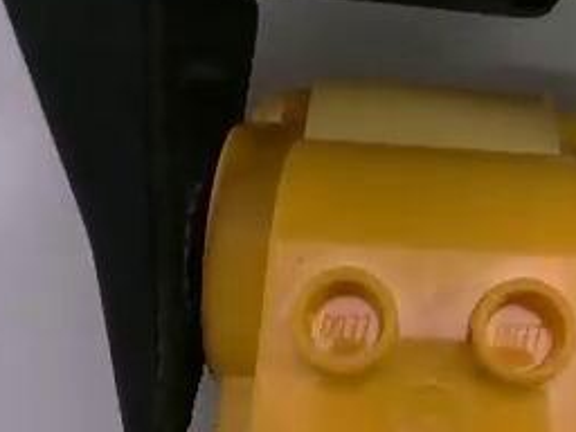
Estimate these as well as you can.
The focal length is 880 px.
How far does the camera sit from the spot at 66,309? In cm, please.
Roughly 15.0 cm.
Report the depth value at the spot at 59,268. In cm, please.
15.2 cm.
Estimate how far from the lens the spot at 552,237 is. In cm, please.
Estimated at 8.6 cm.
depth of the spot at 361,345
In cm, please.
8.3 cm, roughly.
I want to know how far the spot at 331,354 is from the camera. In cm, please.
It's 8.3 cm away.
